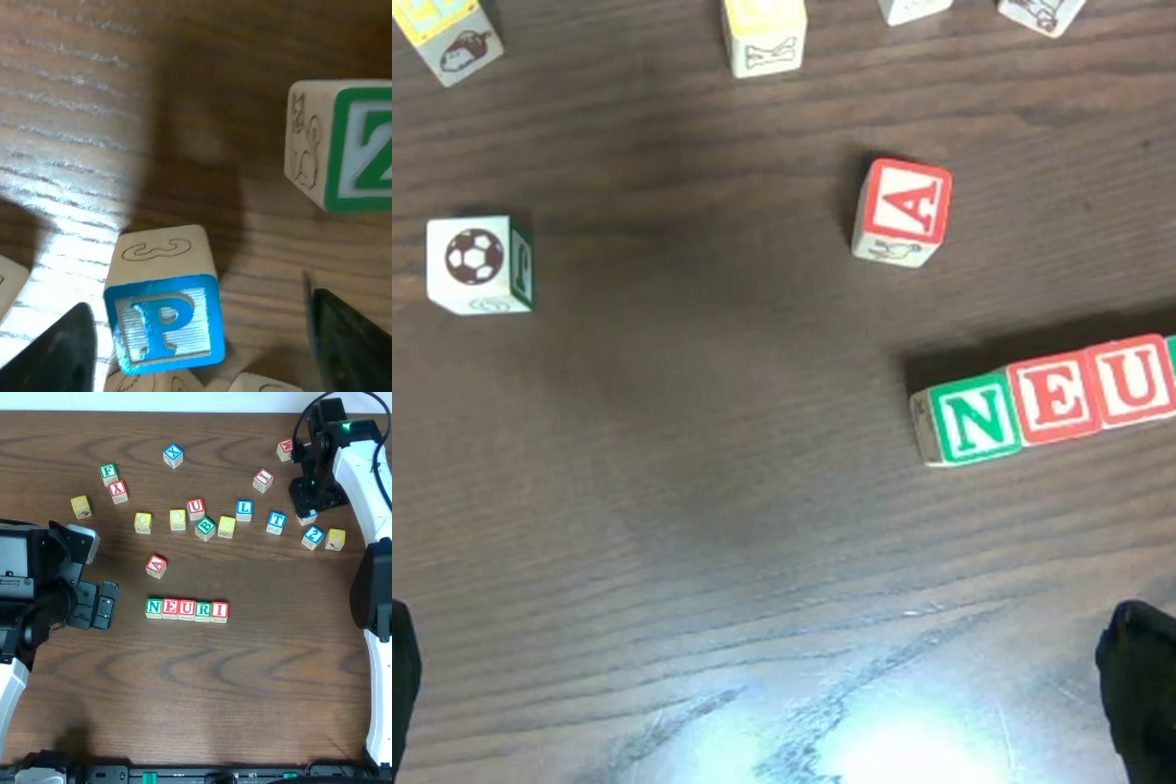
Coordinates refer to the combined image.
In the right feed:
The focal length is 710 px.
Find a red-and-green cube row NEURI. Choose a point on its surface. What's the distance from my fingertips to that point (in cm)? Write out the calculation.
Where the fingertips would meet: at (745, 646), depth ≈ 9.5 cm
Red-and-green cube row NEURI: at (1118, 386), depth ≈ 25.6 cm
Forward = object depth - fingertip depth = 25.6 - 9.5 = 16.1 cm
Right of the fingertips ≈ 13.4 cm
Down from the fingertips ≈ -3.7 cm
Straight-line distance = sqrt(forward^2 + right^2 + down^2) = sqrt(16.1^2 + 13.4^2 + (-3.7)^2) = 21.3 cm
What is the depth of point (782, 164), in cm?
29.4
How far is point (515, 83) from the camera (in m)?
0.296
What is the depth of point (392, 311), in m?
0.285
